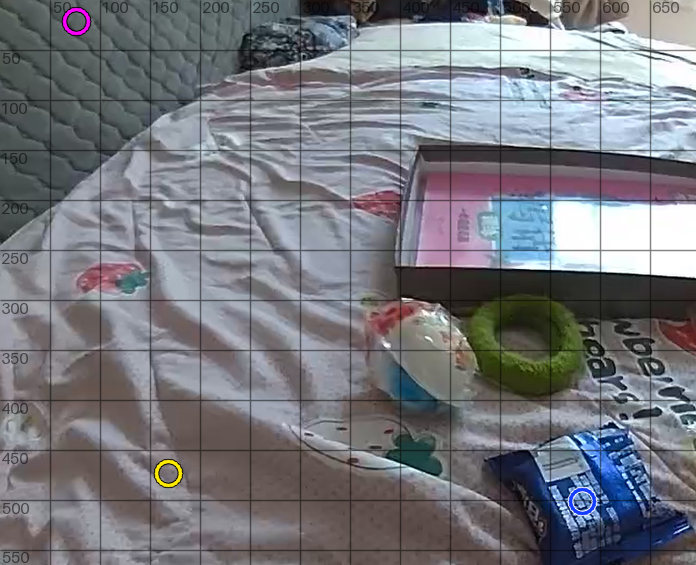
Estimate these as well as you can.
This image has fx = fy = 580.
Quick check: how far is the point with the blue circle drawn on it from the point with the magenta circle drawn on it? 913 mm
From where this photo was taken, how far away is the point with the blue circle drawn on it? 212 mm
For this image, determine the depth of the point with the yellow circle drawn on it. 272 mm
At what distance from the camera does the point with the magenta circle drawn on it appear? 762 mm
